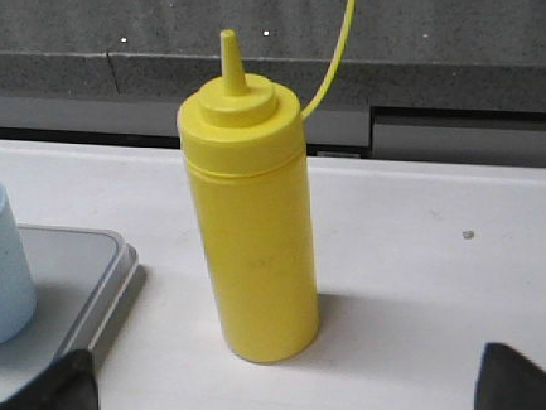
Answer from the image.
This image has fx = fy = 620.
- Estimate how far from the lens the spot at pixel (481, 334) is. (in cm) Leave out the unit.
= 38.8
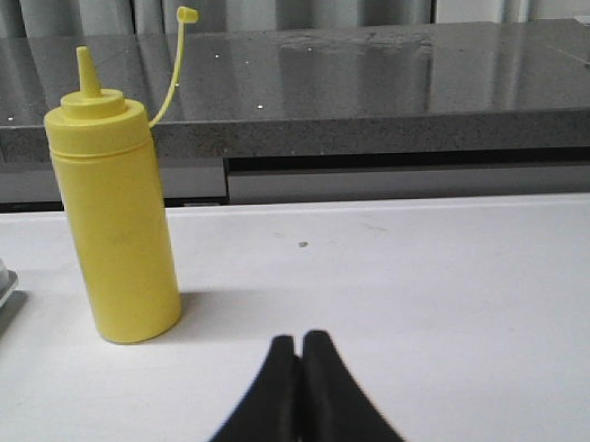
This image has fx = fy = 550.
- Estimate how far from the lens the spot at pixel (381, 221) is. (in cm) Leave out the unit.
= 55.9
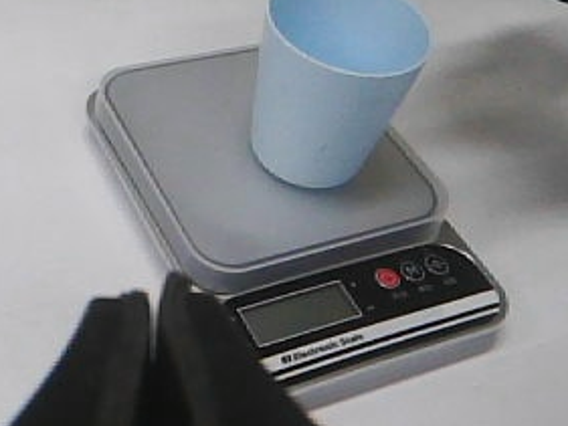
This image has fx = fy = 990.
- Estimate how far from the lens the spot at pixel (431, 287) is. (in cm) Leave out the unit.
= 48.2
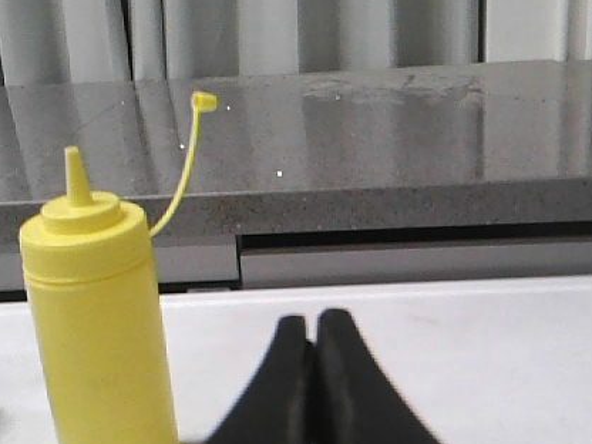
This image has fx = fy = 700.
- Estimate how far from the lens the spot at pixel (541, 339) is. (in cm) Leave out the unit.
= 52.9
